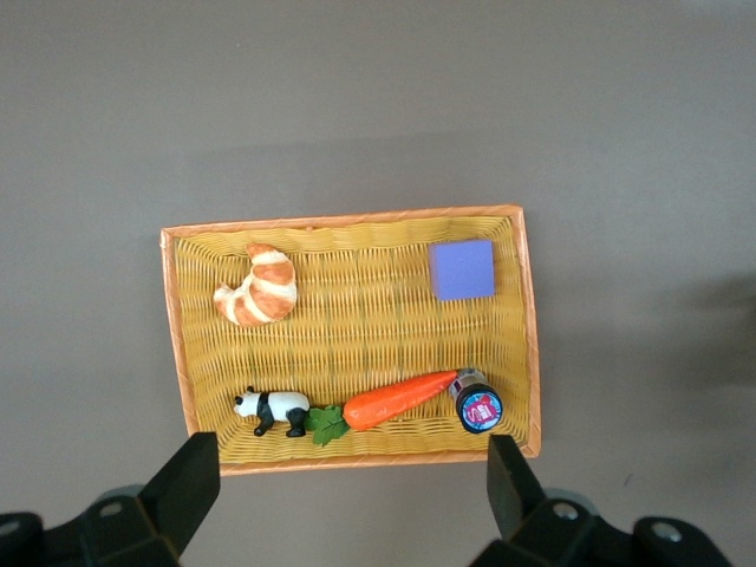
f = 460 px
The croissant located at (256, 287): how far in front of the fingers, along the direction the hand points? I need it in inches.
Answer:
13.8 inches.
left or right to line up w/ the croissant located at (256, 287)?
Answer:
Left.
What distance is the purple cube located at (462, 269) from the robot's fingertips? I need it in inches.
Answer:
13.8 inches.
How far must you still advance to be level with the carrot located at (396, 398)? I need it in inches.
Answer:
14.5 inches.
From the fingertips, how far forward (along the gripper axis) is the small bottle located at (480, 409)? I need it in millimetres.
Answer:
309 millimetres.
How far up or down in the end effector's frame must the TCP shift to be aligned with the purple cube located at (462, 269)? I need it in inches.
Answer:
2.1 inches up.
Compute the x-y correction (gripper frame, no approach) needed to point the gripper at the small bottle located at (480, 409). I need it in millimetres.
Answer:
113 millimetres to the right, 92 millimetres down.
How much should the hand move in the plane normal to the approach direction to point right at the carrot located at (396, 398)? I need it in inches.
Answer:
1.1 inches to the right, 3.9 inches down.
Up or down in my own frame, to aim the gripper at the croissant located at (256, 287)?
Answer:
Up.
